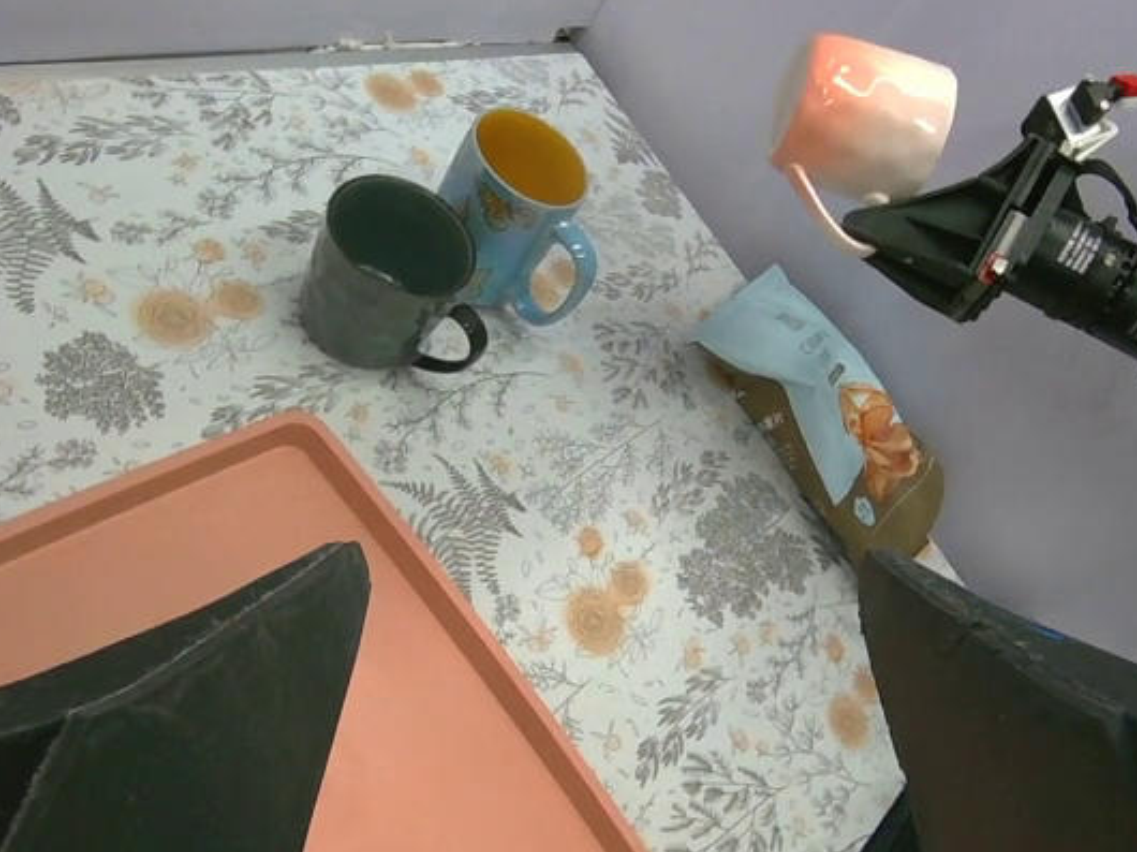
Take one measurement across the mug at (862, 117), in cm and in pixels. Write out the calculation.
True span ≈ 10.3 cm
Opposite edges: (820, 225), (890, 50)
Span in pixels = √((890 − 820)² + (225 − 50)²) = 188 px
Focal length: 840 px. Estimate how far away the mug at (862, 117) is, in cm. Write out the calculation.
Depth = focal length × true span ÷ span in pixels = 840 × 10.3 ÷ 188 = 46.0 cm
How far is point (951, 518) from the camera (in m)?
0.82
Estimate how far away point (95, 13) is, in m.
0.52
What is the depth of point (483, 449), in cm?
56.2
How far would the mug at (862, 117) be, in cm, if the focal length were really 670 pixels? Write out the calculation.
Depth = focal length × true span ÷ span in pixels = 670 × 10.3 ÷ 188 = 36.7 cm
